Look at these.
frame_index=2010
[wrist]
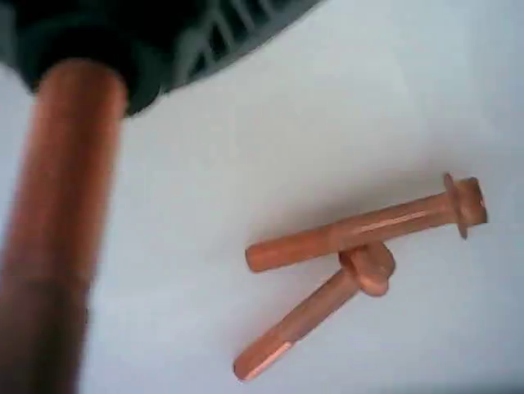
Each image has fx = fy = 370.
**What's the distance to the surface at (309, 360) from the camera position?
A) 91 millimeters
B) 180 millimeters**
B) 180 millimeters

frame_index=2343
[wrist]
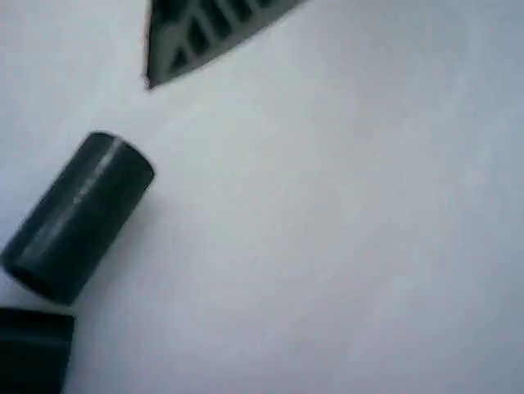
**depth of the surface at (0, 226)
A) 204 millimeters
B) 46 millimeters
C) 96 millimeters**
A) 204 millimeters

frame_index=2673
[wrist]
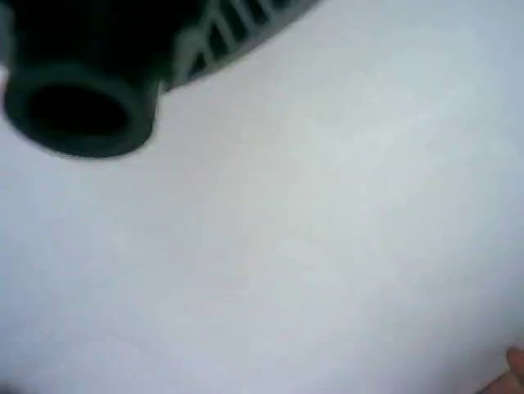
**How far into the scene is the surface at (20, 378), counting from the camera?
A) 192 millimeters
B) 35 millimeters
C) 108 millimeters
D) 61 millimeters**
A) 192 millimeters

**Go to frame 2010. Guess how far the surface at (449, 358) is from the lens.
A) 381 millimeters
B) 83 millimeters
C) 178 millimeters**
C) 178 millimeters

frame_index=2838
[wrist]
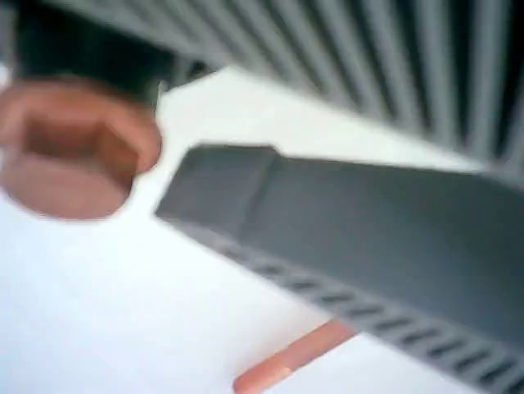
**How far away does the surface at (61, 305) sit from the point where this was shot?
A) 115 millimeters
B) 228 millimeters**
B) 228 millimeters

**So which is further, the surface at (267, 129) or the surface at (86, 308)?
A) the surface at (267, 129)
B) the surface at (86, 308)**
A) the surface at (267, 129)

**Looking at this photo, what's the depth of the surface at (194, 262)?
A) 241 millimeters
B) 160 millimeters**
A) 241 millimeters

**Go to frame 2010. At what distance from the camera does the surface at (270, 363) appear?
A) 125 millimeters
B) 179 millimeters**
B) 179 millimeters

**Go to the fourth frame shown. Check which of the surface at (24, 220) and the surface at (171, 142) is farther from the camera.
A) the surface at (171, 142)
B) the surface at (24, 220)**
A) the surface at (171, 142)

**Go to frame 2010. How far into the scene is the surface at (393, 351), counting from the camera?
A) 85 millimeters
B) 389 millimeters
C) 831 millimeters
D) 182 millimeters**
D) 182 millimeters

